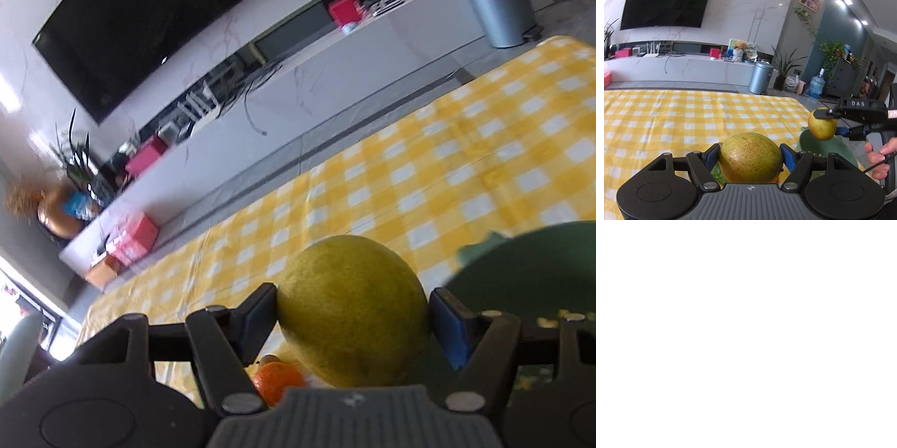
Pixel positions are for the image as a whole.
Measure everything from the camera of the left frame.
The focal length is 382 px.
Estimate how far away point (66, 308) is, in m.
2.201
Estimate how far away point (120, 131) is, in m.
1.922
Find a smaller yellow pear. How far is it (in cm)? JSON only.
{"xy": [355, 313], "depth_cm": 11.3}
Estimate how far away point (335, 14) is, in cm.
162.3
